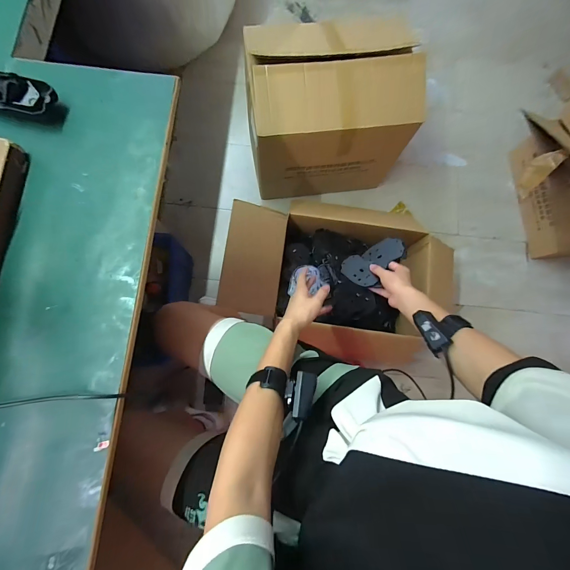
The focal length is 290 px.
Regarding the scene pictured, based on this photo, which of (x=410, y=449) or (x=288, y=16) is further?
(x=288, y=16)

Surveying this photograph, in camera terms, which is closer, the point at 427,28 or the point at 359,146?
the point at 359,146

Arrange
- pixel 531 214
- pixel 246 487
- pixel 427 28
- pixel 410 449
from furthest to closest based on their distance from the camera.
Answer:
1. pixel 427 28
2. pixel 531 214
3. pixel 246 487
4. pixel 410 449

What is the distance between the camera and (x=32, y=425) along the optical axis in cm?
36.0

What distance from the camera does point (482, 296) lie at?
1.149 metres

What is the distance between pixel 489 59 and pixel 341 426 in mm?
1957

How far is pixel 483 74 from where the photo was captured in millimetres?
1506

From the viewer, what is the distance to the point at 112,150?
1.390ft

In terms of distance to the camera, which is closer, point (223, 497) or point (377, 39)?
point (223, 497)

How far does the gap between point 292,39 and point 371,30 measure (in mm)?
235

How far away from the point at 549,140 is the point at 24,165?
53.85 inches

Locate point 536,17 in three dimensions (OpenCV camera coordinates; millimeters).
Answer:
(1164, -1237, 1344)

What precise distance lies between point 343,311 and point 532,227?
36.84 inches

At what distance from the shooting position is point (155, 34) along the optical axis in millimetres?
1092

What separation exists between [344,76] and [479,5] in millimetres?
1258

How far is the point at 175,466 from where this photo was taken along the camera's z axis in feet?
1.630

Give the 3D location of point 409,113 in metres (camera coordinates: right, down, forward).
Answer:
(0.364, -0.504, 0.851)

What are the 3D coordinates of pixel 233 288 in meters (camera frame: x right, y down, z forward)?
(-0.141, 0.010, 0.803)

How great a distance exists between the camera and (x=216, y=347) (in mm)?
524

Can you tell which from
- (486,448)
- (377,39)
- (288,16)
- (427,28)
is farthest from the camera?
(427,28)

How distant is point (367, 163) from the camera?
3.359ft

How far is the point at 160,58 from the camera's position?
1145 millimetres

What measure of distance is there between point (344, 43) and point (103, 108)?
736 millimetres
